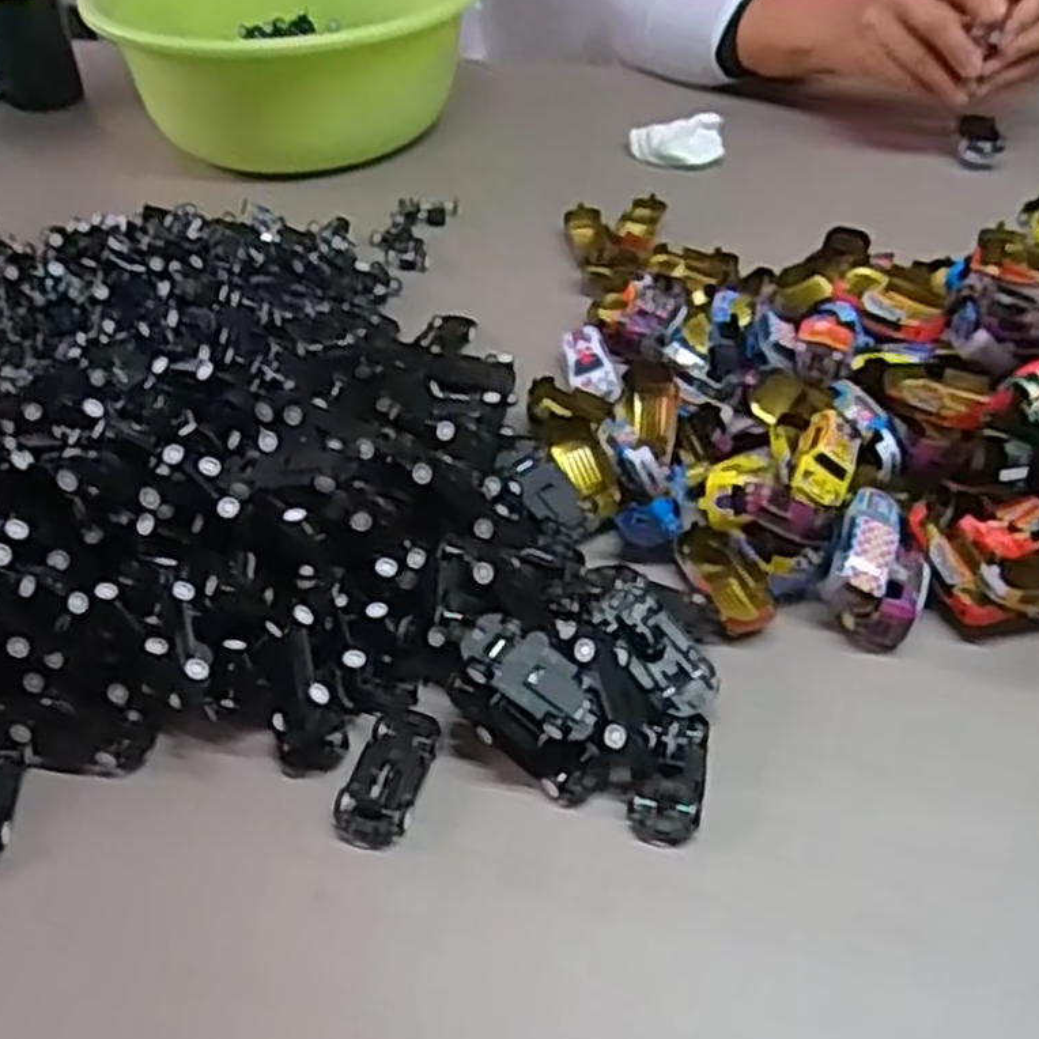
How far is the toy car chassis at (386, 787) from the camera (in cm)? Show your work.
Endpoints: (413, 709), (357, 847)
Actual span ≈ 6.3 cm
Apparent span = sqrt((413 - 357)^2 + (847 - 709)^2) = 149 px
Focal length ≈ 1040 px
Distance = focal length * actual span / apparent span = 1040 * 6.3 / 149 = 44.0 cm
